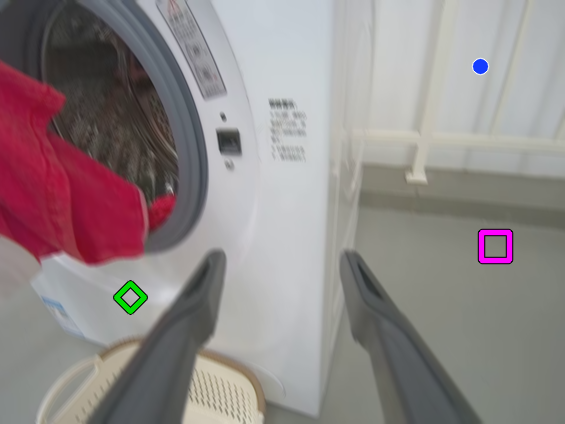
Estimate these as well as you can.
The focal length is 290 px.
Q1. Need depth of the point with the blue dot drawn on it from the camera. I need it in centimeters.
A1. 84.9 cm.

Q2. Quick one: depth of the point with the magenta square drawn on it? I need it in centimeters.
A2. 80.2 cm.

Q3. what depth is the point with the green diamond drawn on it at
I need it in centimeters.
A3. 42.5 cm.

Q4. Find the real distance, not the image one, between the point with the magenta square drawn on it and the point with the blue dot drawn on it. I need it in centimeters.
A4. 52.9 cm.

